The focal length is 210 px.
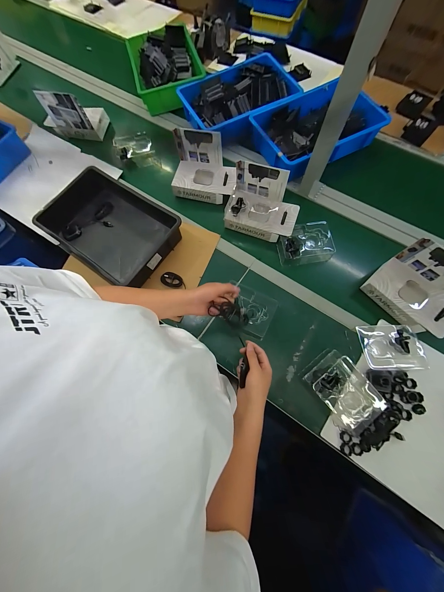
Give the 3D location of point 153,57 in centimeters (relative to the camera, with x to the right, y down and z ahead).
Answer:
(-29.8, -103.0, 92.6)

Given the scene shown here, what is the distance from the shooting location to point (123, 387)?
197mm

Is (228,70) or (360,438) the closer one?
(360,438)

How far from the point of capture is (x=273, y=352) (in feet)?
2.025

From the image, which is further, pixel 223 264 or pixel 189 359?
pixel 223 264

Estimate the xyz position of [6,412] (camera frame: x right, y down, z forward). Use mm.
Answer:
(-149, 81, 148)

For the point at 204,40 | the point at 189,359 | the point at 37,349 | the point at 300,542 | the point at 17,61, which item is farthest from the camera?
the point at 17,61

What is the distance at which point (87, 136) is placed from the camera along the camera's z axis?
2.976 ft

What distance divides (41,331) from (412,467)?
2.720ft

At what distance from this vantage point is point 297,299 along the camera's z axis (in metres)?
0.663

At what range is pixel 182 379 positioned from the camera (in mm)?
246

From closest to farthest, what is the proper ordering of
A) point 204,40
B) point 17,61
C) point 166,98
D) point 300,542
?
point 300,542
point 166,98
point 204,40
point 17,61

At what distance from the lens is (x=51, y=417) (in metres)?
0.160

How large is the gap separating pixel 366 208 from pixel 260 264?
0.431 meters

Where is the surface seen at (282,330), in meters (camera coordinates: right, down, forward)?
(0.179, 0.103, 0.634)

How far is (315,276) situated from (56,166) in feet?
3.657

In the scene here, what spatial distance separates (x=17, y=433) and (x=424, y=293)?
860 mm

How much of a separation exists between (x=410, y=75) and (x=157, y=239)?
1.966 metres

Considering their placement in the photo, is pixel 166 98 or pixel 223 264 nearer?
pixel 223 264

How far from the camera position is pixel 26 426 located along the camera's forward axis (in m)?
0.150

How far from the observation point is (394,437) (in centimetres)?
53.5

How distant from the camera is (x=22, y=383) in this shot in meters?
0.163

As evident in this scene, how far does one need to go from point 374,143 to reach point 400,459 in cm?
105.2
